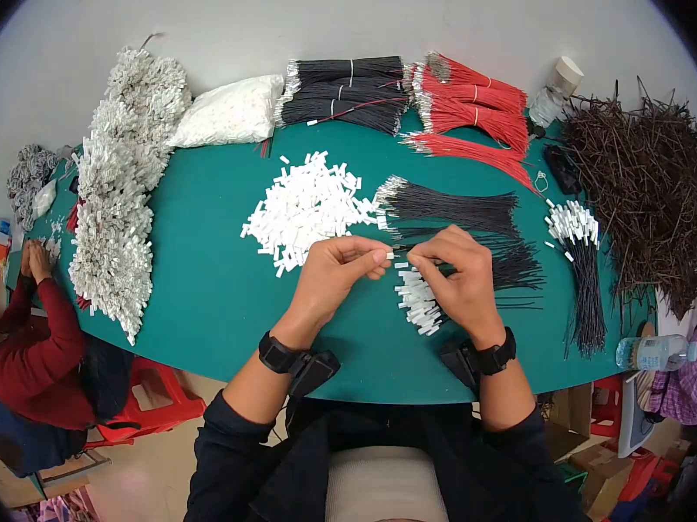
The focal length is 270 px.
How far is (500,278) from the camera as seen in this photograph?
366 millimetres

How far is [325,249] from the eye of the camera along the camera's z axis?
29.9 cm

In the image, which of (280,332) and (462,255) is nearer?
(462,255)

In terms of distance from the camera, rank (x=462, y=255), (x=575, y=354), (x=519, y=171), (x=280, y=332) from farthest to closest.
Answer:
1. (x=519, y=171)
2. (x=575, y=354)
3. (x=280, y=332)
4. (x=462, y=255)

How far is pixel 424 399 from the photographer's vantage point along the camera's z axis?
12.89 inches

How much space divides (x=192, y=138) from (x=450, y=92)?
0.499 m

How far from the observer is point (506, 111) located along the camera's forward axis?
39.9 centimetres

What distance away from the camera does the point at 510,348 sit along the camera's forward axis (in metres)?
0.265

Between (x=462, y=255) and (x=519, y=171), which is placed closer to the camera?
(x=462, y=255)

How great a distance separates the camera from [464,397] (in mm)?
326

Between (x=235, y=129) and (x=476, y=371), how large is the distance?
53.9 cm

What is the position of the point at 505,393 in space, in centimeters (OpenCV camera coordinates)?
(19.5, 16.0, 25.8)

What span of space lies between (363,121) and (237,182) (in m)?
0.244

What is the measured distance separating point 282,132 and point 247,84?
0.464 ft

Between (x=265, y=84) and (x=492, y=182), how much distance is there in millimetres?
453

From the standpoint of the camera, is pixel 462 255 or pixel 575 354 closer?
pixel 462 255

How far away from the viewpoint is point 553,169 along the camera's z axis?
1.334ft

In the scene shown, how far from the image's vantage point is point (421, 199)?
38.5 cm

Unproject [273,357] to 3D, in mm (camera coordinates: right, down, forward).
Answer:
(-83, 107, 277)

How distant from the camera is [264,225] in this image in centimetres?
39.0

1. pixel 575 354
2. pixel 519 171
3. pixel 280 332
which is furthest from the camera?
pixel 519 171

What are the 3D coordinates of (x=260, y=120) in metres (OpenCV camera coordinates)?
(-0.153, -0.249, 0.410)

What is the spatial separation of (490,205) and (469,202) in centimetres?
3.9
